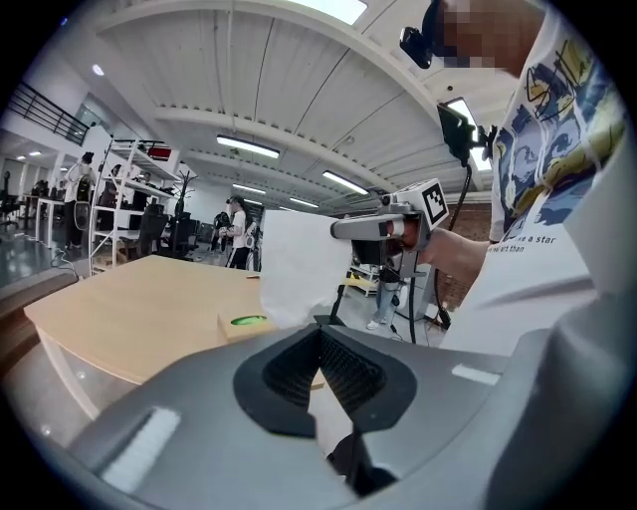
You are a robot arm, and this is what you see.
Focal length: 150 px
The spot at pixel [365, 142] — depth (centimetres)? Approximately 208 cm
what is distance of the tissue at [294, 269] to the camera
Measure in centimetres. Approximately 20 cm
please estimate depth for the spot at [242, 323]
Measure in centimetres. Approximately 36 cm
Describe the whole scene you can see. A large indoor workspace has a white arched ceiling with long lights, a pale wooden table and white shelving. A person in a patterned white shirt stands close by on the right, next to a second handheld gripper with a black-and-white square marker. More people and furniture are visible in the background.
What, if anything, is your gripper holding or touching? Your gripper's dark jaws seem to be touching or pinching the lower edge of a thin white sheet, though it's hard to be sure.
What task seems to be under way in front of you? Handling a white sheet, possibly a tissue
